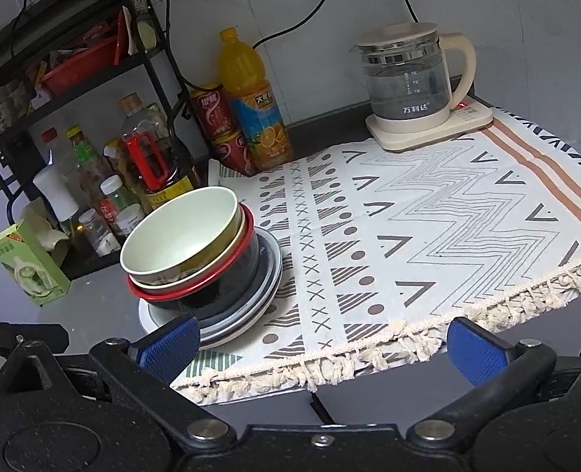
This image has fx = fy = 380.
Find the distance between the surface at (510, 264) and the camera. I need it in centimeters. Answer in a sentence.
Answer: The distance between the lens and the surface at (510, 264) is 38.4 cm.
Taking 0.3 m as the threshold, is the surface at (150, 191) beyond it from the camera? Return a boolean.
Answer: true
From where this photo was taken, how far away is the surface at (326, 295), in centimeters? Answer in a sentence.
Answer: The surface at (326, 295) sits 44.7 cm from the camera.
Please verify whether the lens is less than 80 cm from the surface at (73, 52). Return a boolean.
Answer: true
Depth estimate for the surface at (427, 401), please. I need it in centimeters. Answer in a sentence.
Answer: The surface at (427, 401) appears at a camera distance of 48.1 cm.
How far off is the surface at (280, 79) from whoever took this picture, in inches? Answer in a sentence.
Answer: The estimated depth of the surface at (280, 79) from the camera is 28.7 in.
